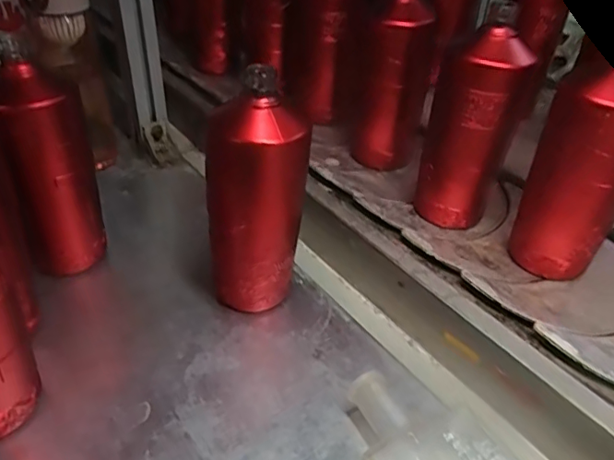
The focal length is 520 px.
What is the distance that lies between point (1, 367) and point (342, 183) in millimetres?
391

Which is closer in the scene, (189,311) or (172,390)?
(172,390)

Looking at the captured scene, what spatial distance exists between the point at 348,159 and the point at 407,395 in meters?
0.328

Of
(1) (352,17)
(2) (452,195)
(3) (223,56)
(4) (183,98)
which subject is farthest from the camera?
(3) (223,56)

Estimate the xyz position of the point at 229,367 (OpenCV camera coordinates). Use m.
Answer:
(-0.065, 0.115, 0.435)

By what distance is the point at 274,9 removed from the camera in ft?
2.589

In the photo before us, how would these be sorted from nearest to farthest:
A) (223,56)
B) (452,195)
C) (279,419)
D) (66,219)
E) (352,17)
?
(279,419)
(66,219)
(452,195)
(352,17)
(223,56)

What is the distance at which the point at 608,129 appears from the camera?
1.386ft

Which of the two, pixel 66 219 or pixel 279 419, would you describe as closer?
pixel 279 419

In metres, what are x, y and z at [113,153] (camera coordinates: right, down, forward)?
(-0.268, -0.106, 0.713)

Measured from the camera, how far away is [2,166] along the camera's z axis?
38.8cm

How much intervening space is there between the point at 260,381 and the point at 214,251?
123 mm

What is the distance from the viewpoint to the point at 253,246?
1.420 feet

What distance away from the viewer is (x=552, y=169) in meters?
0.465

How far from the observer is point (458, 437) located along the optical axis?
1.134ft

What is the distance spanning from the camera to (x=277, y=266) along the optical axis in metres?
0.458

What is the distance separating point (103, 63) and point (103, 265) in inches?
14.60

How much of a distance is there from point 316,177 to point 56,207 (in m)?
0.300

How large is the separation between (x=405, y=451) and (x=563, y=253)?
0.849 feet

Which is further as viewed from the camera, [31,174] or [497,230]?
[497,230]

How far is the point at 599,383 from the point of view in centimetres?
41.7

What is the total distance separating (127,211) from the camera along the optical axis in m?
0.635

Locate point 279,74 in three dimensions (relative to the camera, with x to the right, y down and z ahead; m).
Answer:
(-0.042, -0.239, 0.803)
